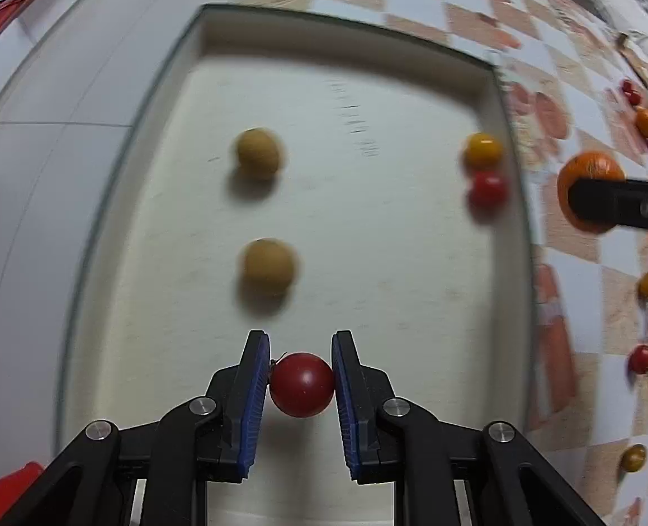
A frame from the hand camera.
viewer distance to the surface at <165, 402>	141 millimetres
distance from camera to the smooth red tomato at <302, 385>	111 millimetres
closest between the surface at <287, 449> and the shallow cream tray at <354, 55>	the surface at <287, 449>
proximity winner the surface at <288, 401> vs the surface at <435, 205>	the surface at <288, 401>
